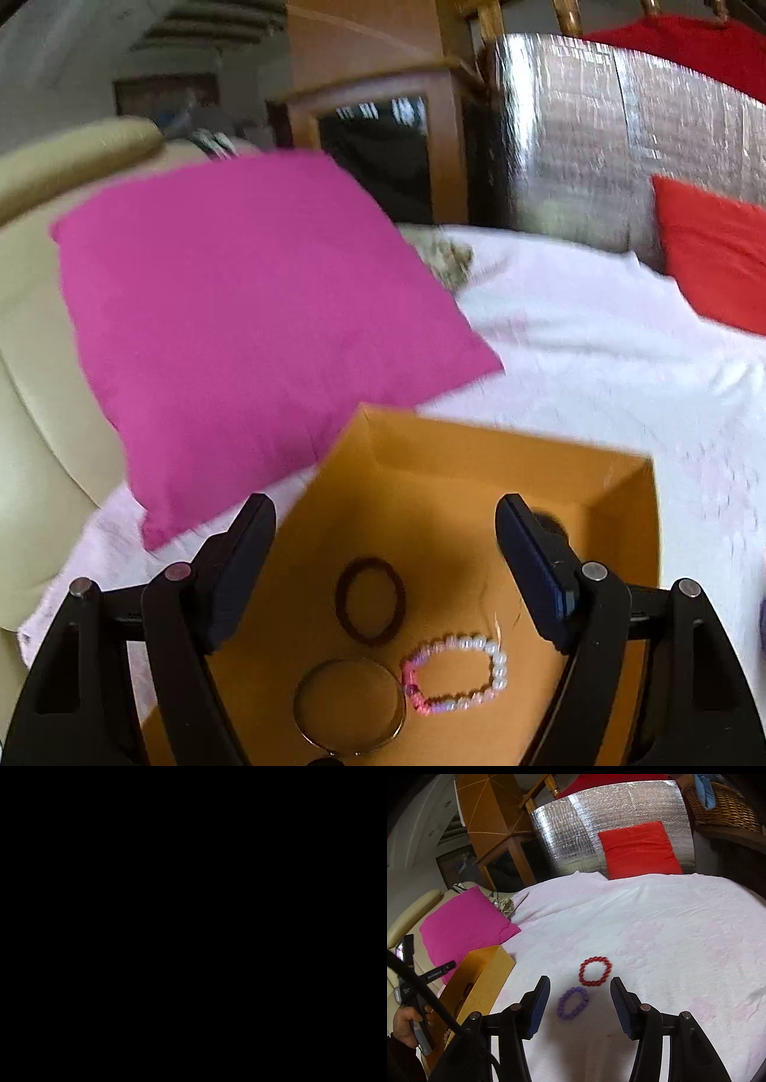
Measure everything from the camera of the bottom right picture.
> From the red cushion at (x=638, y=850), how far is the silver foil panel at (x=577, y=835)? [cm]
41.3
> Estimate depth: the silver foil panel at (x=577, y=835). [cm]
76.1
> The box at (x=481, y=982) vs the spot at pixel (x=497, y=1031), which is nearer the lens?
spot at pixel (x=497, y=1031)
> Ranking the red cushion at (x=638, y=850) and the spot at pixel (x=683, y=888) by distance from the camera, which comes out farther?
red cushion at (x=638, y=850)
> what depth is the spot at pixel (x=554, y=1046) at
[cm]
15.8
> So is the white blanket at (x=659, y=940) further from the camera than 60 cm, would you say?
nope
